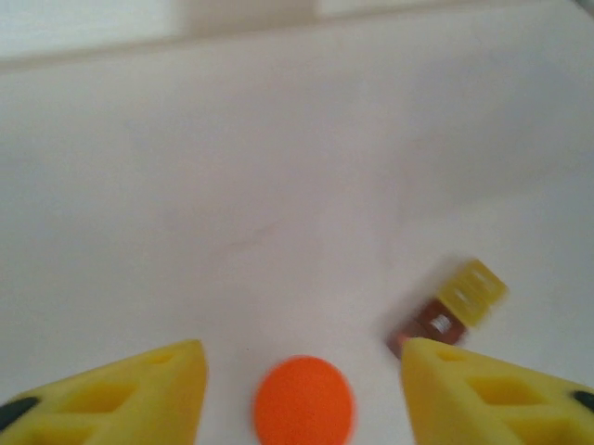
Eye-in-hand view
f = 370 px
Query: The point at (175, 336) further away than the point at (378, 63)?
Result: no
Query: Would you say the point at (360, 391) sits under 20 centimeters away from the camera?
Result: no
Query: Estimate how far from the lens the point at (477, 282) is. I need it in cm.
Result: 31.7 centimeters
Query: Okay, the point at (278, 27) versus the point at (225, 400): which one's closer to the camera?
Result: the point at (225, 400)
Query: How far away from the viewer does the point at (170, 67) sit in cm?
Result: 43.9 centimeters
